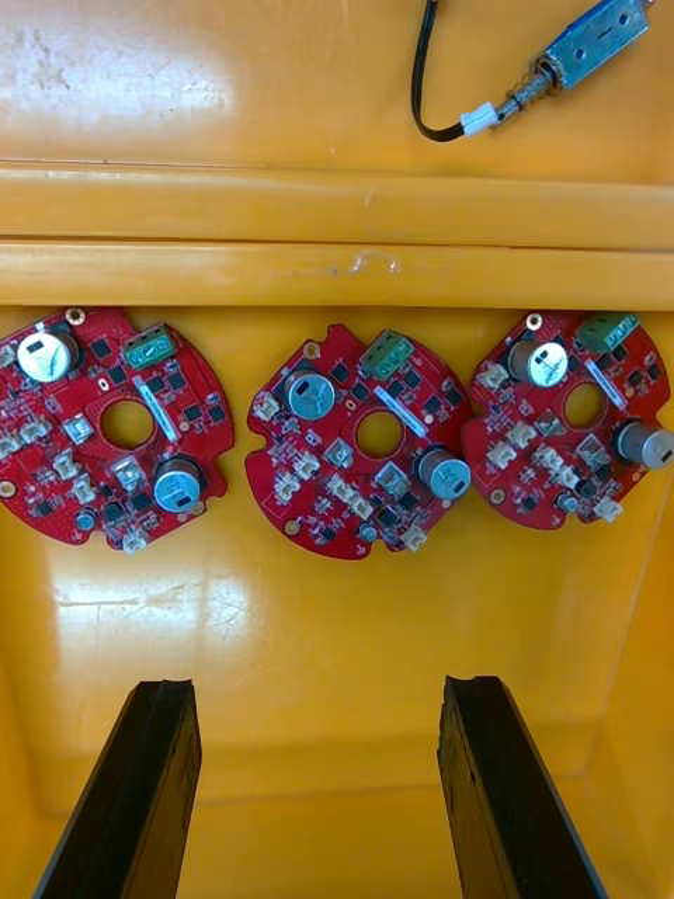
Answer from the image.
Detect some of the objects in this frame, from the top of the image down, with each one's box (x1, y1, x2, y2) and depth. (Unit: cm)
yellow plastic bin: [0, 0, 674, 899], 12.9 cm
red circuit board: [0, 309, 233, 552], 20.5 cm
red circuit board: [462, 312, 670, 530], 22.1 cm
red circuit board: [246, 324, 472, 559], 21.5 cm

